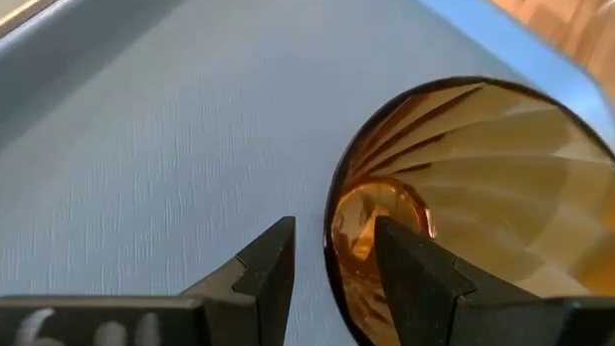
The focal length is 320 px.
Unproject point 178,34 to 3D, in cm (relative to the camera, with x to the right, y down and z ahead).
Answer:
(-8.7, -9.3, 21.7)

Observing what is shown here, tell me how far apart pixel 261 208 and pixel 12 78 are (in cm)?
15.3

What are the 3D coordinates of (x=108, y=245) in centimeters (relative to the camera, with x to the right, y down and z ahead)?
(-10.7, 3.9, 17.3)

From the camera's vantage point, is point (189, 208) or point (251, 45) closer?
point (189, 208)

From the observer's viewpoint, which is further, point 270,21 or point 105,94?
point 270,21

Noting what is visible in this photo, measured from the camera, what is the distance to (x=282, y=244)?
81 mm

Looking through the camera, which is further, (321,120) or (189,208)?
(321,120)

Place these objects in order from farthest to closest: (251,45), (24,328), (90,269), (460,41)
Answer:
1. (460,41)
2. (251,45)
3. (90,269)
4. (24,328)

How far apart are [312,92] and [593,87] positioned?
216 millimetres

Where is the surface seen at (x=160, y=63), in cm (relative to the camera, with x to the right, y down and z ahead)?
(-9.5, -7.1, 20.9)

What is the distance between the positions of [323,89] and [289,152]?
0.05m

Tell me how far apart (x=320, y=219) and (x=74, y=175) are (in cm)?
14.3

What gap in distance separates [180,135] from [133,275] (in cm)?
8.4

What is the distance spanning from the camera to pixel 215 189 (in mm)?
193

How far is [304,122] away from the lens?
0.708 ft

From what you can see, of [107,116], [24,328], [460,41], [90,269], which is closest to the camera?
[24,328]

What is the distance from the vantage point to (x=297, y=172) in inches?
8.07

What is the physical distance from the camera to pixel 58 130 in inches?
7.27

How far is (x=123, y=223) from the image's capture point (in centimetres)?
17.8

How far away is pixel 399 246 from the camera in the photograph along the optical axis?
0.273 feet

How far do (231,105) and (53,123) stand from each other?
0.10m

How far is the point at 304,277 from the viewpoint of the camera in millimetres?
187

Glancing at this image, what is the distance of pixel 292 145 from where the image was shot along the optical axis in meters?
0.21
